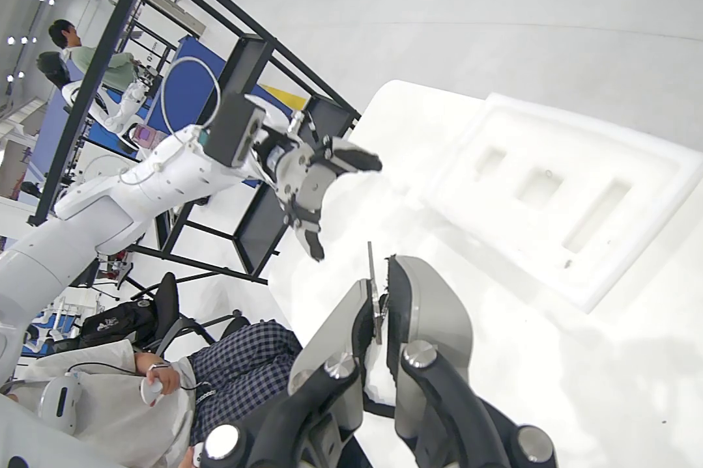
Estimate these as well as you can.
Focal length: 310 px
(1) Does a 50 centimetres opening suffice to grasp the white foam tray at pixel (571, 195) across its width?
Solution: Yes
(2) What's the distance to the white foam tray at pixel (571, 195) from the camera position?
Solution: Around 0.383 metres.
